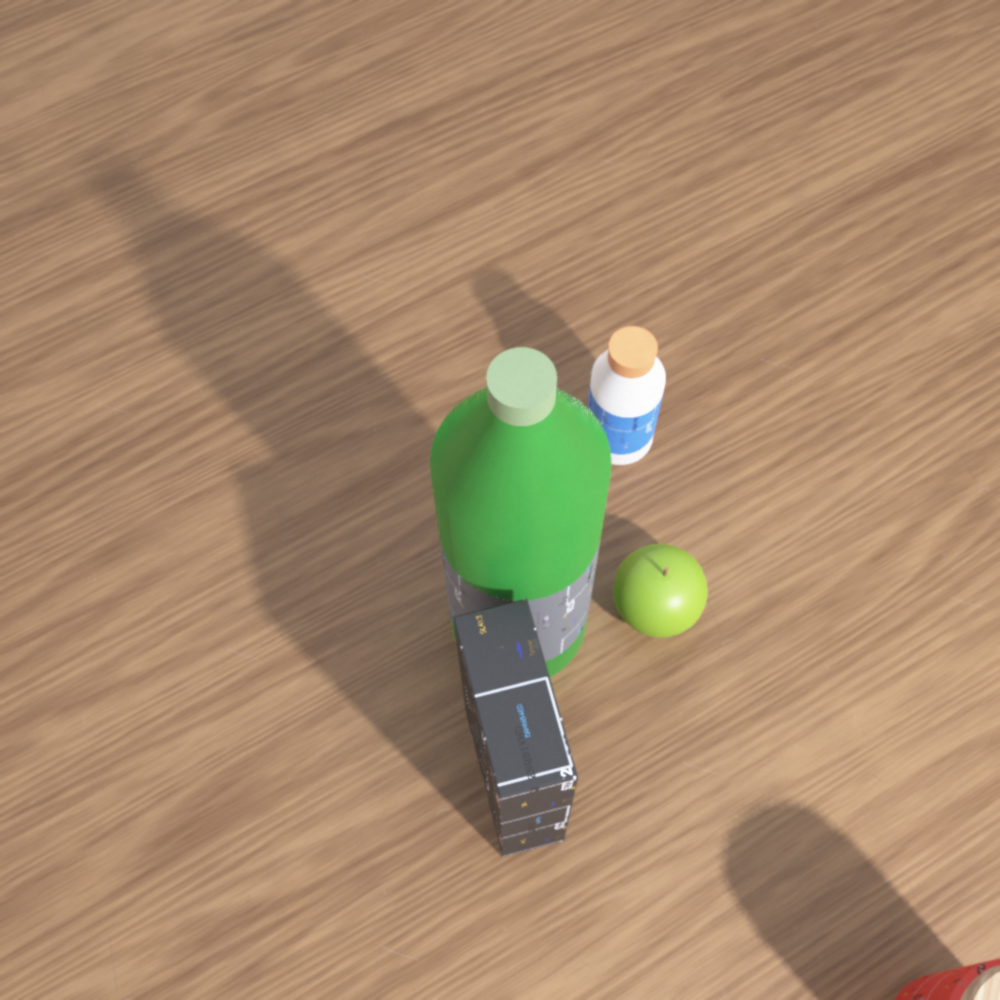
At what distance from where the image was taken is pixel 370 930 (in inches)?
28.68

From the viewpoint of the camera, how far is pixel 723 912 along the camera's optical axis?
2.398 feet

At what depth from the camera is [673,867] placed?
0.74m

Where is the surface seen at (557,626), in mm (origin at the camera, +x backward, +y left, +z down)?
(-703, -33, 72)

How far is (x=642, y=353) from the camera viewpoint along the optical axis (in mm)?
759

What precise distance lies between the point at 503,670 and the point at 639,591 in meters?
0.18

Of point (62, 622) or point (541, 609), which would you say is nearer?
point (541, 609)

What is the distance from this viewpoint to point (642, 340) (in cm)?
76.3

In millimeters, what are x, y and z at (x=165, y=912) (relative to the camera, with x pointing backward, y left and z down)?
(-734, 199, 245)

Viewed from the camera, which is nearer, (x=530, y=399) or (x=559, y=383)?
(x=530, y=399)

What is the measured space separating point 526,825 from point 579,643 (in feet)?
0.49

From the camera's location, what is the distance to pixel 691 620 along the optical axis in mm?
771

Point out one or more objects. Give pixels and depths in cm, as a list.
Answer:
- box [515, 726]: 59.6 cm

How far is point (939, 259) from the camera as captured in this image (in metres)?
0.93

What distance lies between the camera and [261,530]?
2.747ft

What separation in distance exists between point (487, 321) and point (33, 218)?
14.25 inches

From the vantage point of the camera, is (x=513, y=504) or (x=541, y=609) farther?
(x=541, y=609)

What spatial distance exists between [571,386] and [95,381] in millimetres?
342
